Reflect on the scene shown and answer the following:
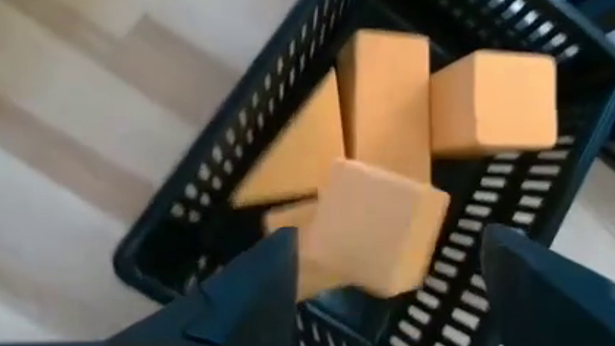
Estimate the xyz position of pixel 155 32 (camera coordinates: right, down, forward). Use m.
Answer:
(-0.059, -0.055, 0.190)

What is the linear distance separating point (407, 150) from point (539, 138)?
45 millimetres

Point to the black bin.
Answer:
[454, 182]

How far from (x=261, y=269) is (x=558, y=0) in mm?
148

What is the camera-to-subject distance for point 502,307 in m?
0.09

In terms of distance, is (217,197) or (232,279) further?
(217,197)

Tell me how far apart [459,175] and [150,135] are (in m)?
0.13

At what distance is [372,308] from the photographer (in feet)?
0.64

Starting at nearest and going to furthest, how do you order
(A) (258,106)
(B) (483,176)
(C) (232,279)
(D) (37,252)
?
(C) (232,279) < (A) (258,106) < (D) (37,252) < (B) (483,176)

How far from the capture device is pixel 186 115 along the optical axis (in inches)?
7.48

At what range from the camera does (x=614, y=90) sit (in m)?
0.16

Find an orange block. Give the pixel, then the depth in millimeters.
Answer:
(371, 229), 134 millimeters

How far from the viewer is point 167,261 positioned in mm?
149

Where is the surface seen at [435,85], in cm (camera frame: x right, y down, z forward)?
(4.7, -3.2, 17.0)

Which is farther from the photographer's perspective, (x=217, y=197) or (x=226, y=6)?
(x=226, y=6)

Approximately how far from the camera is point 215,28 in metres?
0.19

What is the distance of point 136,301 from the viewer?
18.2 centimetres

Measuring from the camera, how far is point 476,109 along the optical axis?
144 millimetres

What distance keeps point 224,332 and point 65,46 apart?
16.0 cm
